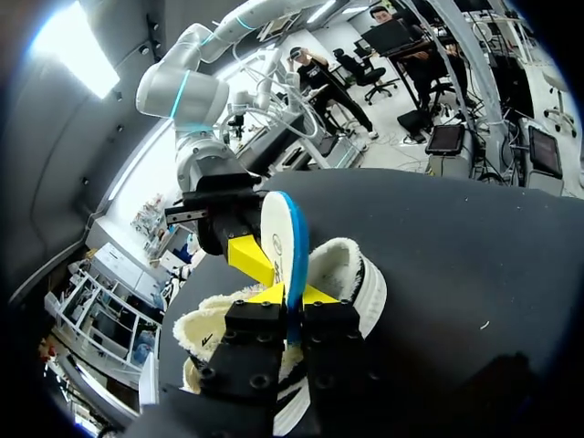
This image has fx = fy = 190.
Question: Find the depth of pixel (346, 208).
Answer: 254mm.

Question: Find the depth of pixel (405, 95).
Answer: 2055mm.

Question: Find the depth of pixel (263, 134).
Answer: 3724mm.

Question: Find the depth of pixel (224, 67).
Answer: 3443mm.

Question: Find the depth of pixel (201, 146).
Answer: 236mm.

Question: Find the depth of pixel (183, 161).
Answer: 228mm.

